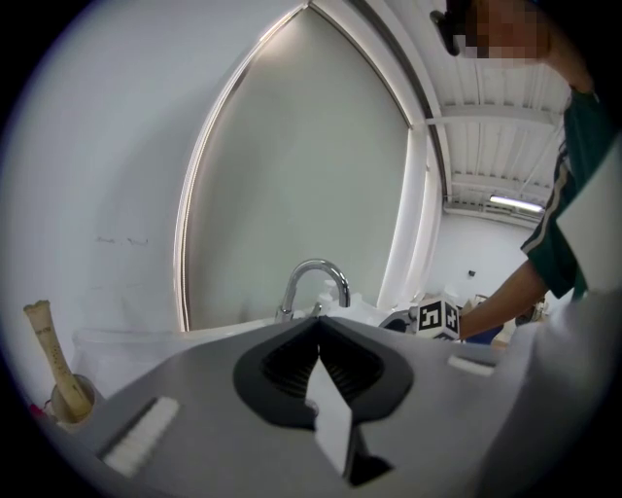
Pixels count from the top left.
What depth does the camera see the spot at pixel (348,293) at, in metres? ~0.278 m.
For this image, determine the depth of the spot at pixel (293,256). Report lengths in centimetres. ~58.8 cm.
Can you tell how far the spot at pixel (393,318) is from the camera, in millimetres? ~316 mm.
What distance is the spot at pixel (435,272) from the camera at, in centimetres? ~310.9 cm.
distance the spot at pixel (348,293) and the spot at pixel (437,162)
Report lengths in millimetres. ~2813 mm.
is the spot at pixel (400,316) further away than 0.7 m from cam No.
